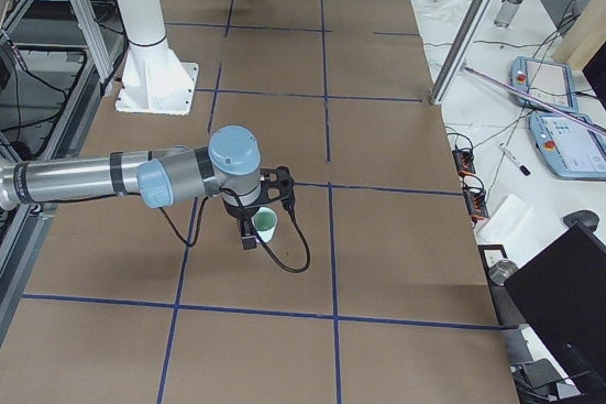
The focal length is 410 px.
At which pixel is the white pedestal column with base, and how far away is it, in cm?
(156, 80), 138.3 cm
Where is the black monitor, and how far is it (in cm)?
(561, 291), 82.4 cm
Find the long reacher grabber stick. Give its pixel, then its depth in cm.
(566, 112), 152.2 cm
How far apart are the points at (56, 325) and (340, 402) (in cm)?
69.7
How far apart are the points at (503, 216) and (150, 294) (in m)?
1.095
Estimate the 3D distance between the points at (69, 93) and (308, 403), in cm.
232.9
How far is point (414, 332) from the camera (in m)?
0.987
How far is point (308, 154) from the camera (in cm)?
130.8
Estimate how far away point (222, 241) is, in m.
1.126
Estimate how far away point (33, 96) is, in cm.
250.6
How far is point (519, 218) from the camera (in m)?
1.278
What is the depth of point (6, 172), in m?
0.708
